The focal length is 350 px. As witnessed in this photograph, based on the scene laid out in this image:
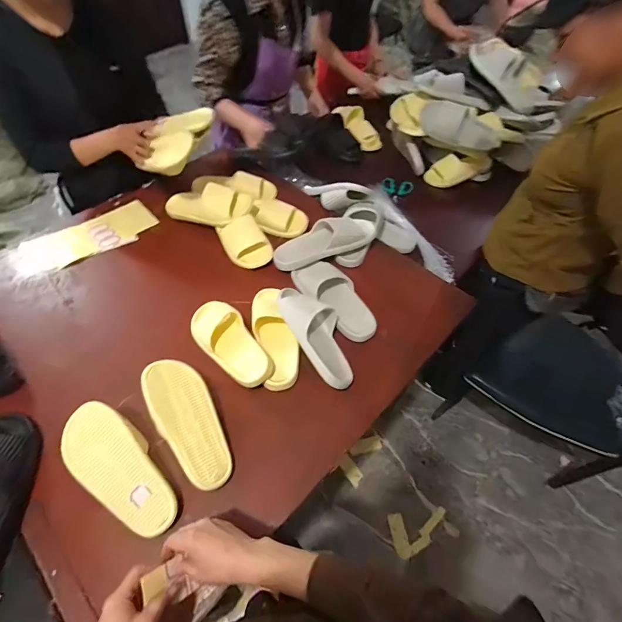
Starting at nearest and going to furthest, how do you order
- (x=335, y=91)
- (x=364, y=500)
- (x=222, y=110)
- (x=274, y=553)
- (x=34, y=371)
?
(x=274, y=553), (x=34, y=371), (x=222, y=110), (x=364, y=500), (x=335, y=91)

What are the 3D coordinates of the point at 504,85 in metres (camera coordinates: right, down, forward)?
(0.721, -0.839, 1.301)

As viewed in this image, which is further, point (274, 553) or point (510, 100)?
point (510, 100)

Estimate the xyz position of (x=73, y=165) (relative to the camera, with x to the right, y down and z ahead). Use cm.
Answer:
(-73.9, -45.1, 108.6)

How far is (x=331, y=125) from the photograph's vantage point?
144.5 centimetres

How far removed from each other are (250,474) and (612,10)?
1122mm

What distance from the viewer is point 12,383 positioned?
2.382 ft

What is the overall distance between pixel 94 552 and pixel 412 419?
1.348m

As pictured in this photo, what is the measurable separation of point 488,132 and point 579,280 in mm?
605

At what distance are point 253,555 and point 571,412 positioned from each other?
1.609 metres

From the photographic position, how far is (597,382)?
1436mm

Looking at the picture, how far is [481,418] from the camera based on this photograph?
5.529ft

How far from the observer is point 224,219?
3.173 feet

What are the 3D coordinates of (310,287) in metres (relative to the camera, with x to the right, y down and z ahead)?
(-0.002, -0.057, 0.865)

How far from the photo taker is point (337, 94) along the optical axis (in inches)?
72.96

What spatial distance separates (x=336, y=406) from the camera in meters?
0.748

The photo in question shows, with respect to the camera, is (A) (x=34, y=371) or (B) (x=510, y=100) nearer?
(A) (x=34, y=371)

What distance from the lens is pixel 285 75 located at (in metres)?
1.259

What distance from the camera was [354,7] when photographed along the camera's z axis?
158.6cm

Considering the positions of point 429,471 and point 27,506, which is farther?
point 429,471

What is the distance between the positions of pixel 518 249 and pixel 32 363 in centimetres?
120.8

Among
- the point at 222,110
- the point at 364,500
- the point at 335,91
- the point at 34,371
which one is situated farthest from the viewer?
the point at 335,91

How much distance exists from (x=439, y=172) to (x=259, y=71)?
731mm
